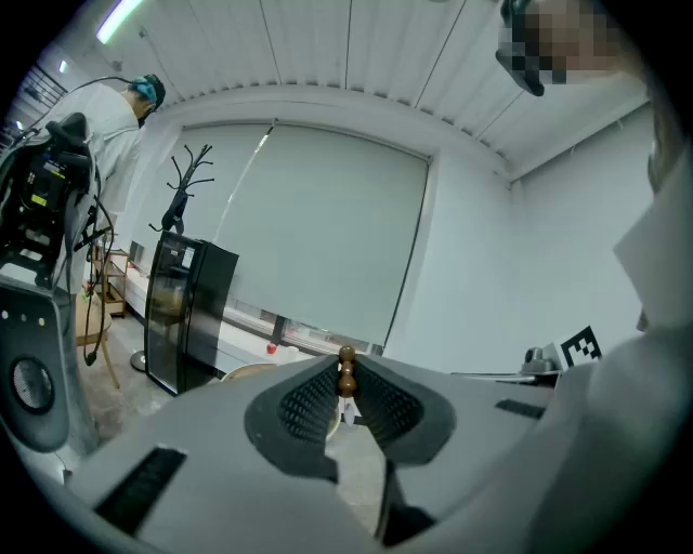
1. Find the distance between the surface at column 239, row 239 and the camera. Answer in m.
1.306m.
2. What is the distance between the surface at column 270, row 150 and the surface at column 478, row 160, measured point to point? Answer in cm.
224.8cm.
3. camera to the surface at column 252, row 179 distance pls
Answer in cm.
135.1cm.
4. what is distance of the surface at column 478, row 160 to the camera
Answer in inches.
50.0in.
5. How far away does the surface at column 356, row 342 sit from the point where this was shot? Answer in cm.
155.7cm.
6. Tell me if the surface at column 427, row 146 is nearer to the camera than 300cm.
Yes.
